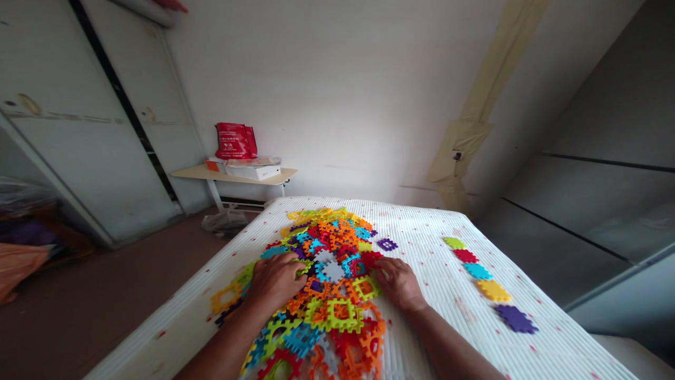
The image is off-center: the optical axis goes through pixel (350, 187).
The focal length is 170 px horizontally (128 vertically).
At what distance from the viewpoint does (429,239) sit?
56.3 cm

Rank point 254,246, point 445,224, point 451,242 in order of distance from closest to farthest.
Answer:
point 254,246 < point 451,242 < point 445,224

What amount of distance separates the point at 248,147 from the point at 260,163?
20.7 centimetres

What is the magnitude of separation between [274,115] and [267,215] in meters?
1.051

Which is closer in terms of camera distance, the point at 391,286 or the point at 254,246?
the point at 391,286

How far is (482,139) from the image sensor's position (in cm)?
115.8

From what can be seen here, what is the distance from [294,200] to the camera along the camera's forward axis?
73.7cm

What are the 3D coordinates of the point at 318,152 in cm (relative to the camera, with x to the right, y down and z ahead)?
(-24.9, -36.3, 129.0)

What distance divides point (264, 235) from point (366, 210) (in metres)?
0.391

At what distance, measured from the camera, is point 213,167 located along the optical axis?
4.249ft

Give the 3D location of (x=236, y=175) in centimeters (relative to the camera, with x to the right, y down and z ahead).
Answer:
(-80.0, -11.2, 116.1)

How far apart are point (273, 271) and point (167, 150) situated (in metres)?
1.670

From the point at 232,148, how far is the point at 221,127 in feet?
0.670

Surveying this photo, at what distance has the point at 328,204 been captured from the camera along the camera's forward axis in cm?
73.1

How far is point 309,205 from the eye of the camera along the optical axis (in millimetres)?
706

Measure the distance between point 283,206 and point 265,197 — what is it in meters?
1.182

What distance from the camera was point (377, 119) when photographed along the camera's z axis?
3.586 ft

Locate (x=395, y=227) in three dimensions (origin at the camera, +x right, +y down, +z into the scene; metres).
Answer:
(0.167, 0.194, 0.612)

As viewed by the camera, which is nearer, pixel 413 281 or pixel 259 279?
pixel 259 279

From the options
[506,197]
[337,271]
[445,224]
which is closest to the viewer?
[337,271]

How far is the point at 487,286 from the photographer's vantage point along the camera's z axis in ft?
1.284

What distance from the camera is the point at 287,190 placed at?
1472mm

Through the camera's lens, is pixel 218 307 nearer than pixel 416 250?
Yes
